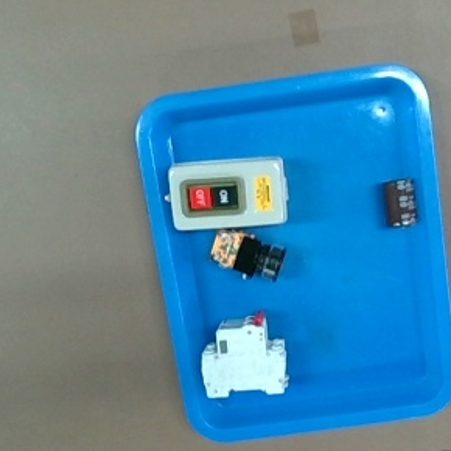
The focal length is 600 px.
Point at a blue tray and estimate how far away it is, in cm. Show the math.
Location: (358, 302)
Opposite edges: (276, 81), (326, 429)
Span in pixels = √((326 - 276)² + (429 - 81)²) = 352 px
Actual span ≈ 33.0 cm
Distance from the camera = focal length · actual span / span in pixels = 600 · 33.0 / 352 = 56.2 cm
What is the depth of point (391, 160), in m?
0.568
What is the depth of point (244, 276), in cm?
58.1
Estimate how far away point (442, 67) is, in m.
0.553
